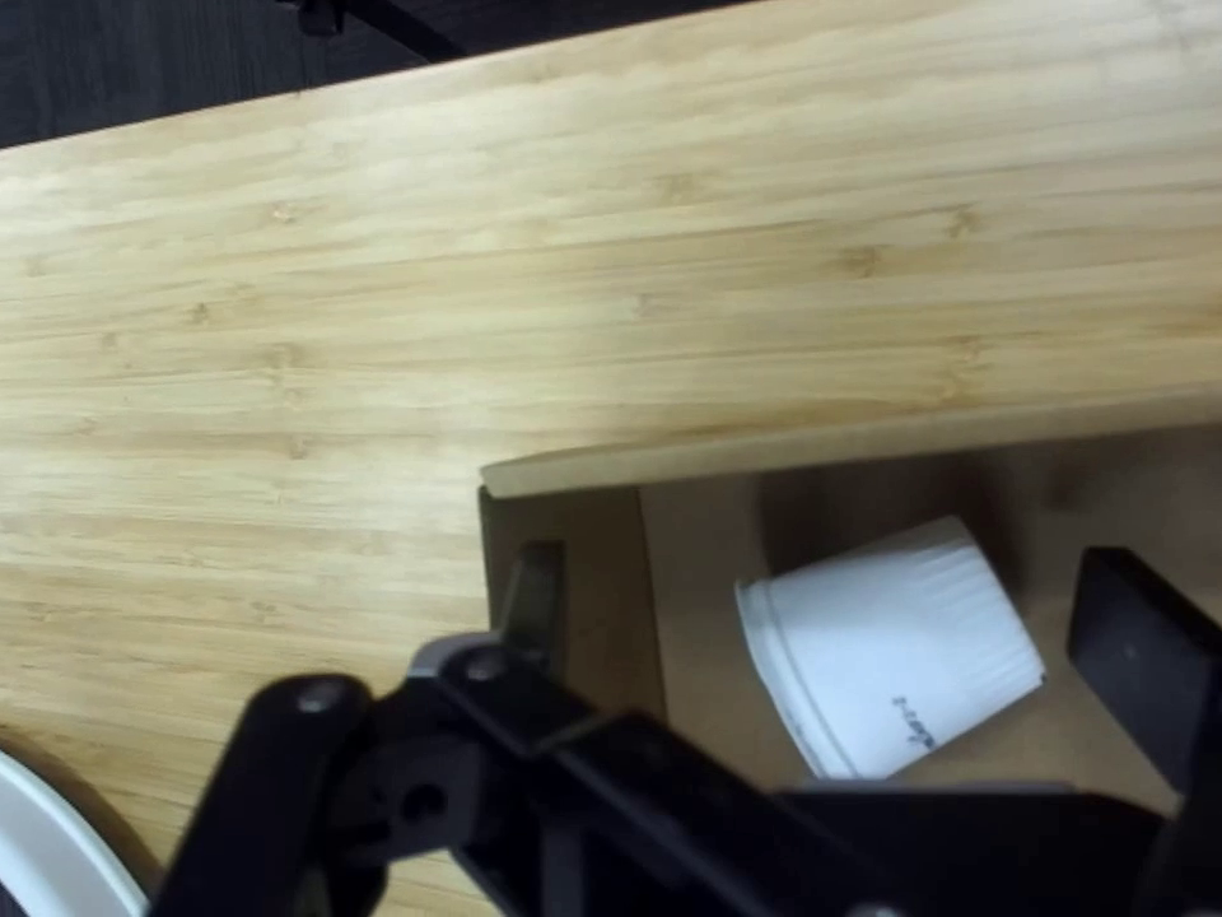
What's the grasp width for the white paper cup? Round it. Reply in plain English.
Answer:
5 centimeters wide.
